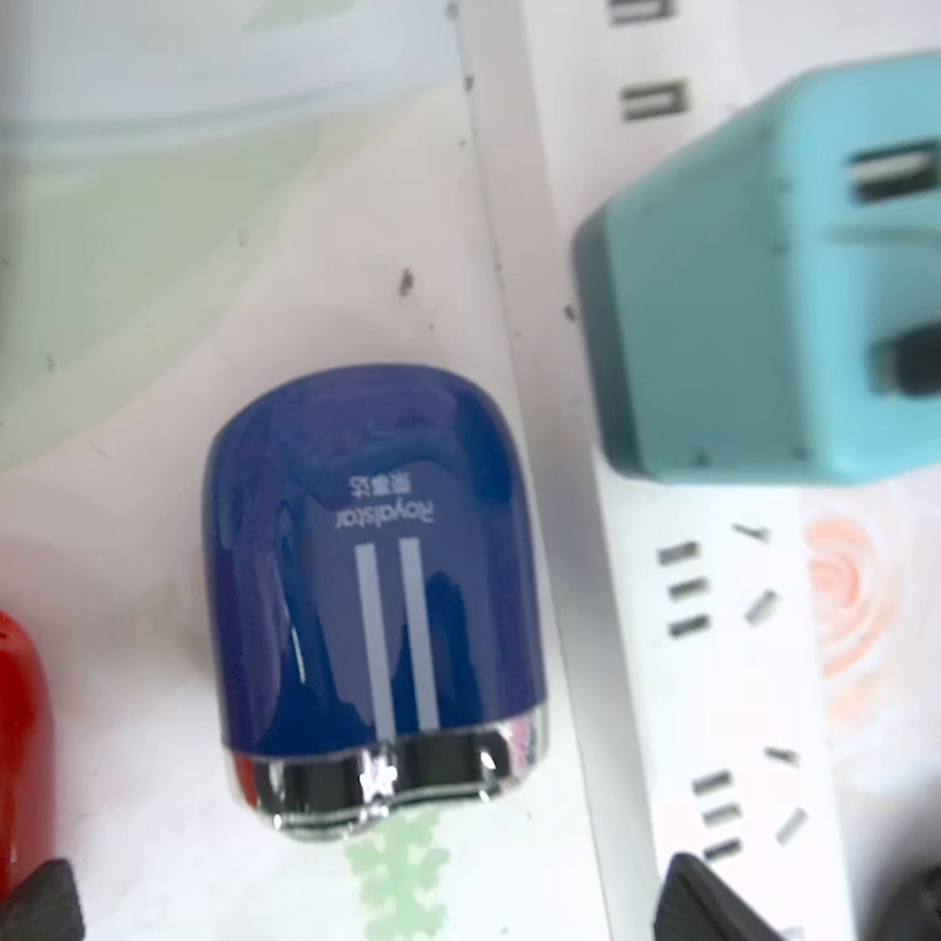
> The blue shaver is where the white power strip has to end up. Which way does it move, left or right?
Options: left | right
left
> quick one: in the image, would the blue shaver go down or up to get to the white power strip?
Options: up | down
up
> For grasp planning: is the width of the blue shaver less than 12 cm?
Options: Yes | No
Yes
